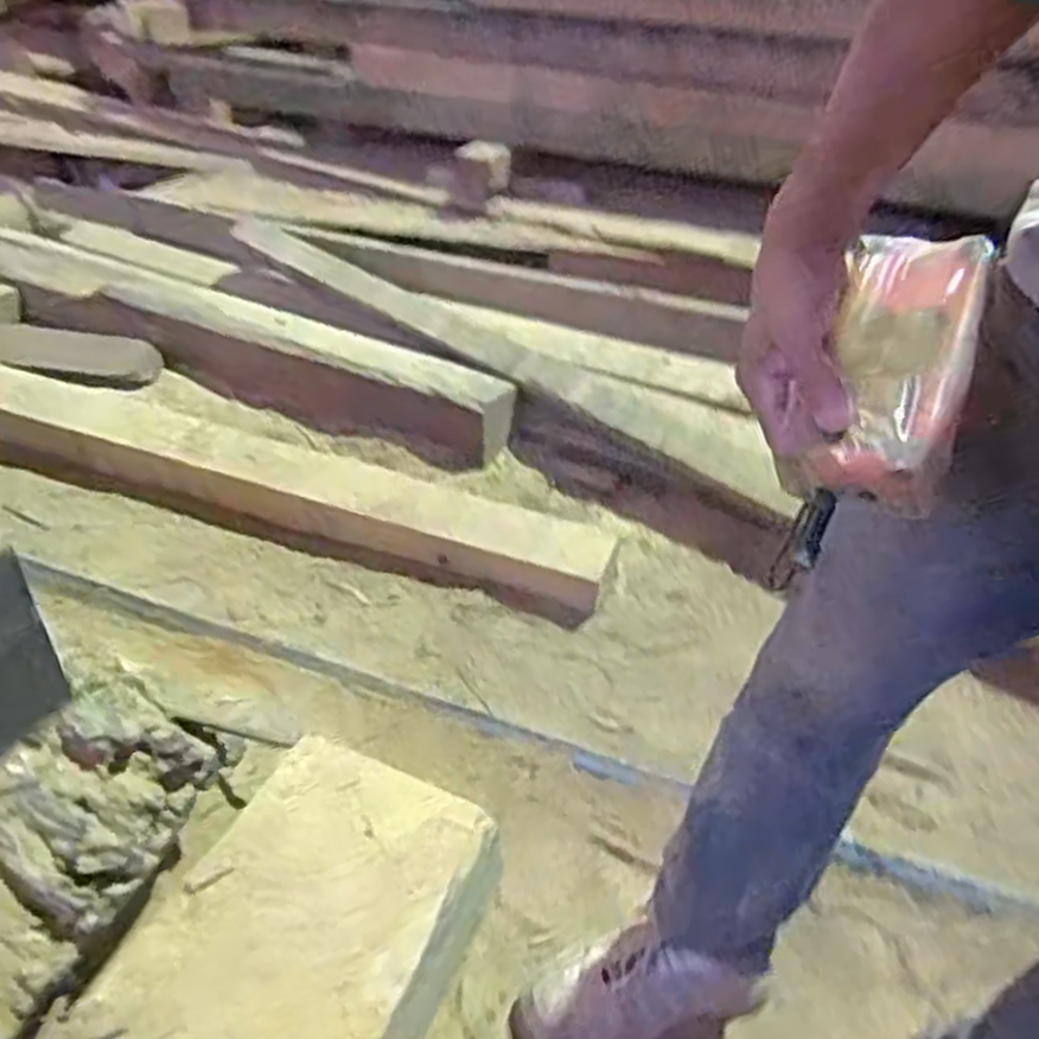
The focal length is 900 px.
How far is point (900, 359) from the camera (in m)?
0.483
